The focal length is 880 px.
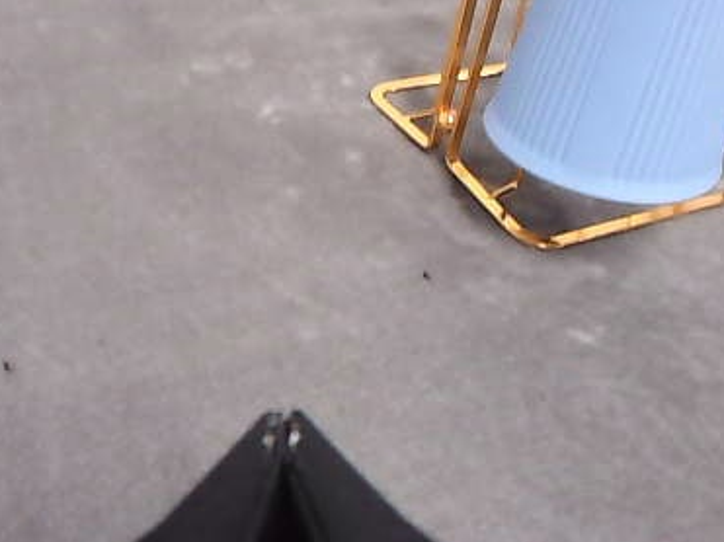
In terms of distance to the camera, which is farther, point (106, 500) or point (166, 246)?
point (166, 246)

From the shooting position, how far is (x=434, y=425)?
26.7cm

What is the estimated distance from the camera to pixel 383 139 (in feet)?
1.259

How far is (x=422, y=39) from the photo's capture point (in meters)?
0.461

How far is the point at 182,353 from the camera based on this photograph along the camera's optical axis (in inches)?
10.69

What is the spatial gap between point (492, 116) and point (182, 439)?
15.9 centimetres

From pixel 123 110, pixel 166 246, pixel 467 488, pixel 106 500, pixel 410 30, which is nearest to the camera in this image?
pixel 106 500

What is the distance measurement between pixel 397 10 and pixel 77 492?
0.338 meters

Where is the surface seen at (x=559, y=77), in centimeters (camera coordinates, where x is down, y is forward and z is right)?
(-6.2, 28.9, 6.2)

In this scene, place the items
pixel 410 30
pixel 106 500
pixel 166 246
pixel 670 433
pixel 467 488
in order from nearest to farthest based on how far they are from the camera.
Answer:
pixel 106 500, pixel 467 488, pixel 670 433, pixel 166 246, pixel 410 30

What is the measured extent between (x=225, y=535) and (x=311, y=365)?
0.608 ft

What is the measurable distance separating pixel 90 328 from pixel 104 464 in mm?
53

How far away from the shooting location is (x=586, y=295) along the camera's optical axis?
32.4cm

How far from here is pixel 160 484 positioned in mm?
235

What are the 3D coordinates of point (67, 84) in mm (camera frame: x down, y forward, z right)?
(-82, 379, -129)

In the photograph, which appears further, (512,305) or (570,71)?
(512,305)

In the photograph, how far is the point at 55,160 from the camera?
1.102 ft

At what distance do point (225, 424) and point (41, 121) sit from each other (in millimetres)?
174

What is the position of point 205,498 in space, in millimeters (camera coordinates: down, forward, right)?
(26, 100, -18)

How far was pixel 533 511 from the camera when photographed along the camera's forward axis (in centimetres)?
25.0

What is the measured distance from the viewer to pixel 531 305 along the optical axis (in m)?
0.316

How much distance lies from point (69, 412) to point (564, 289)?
17.7 centimetres

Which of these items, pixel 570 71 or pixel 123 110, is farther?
pixel 123 110
